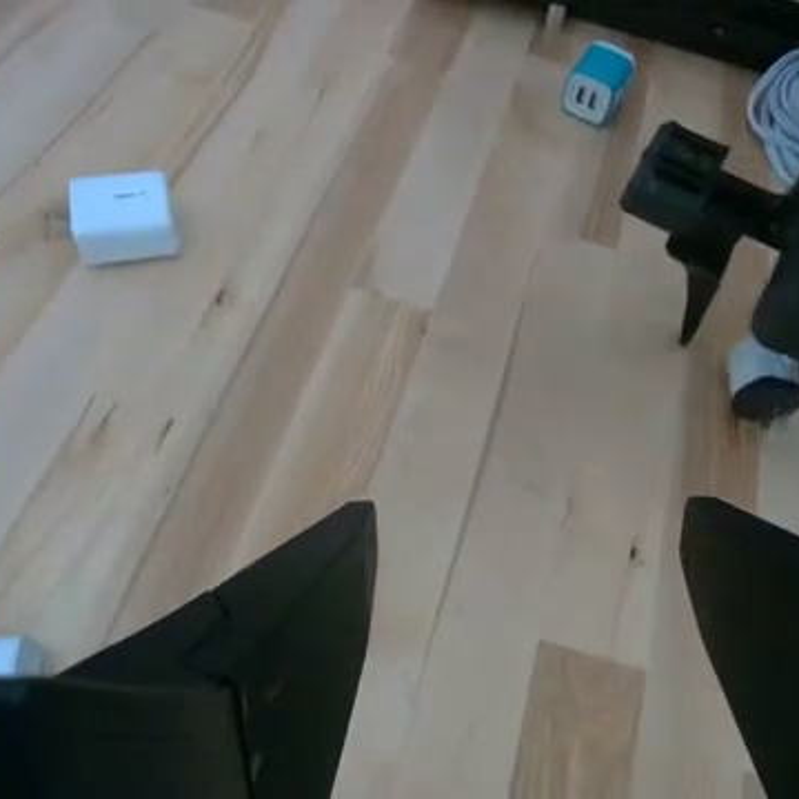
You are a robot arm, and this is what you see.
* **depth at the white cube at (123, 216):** 0.342 m
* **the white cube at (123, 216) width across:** 0.047 m
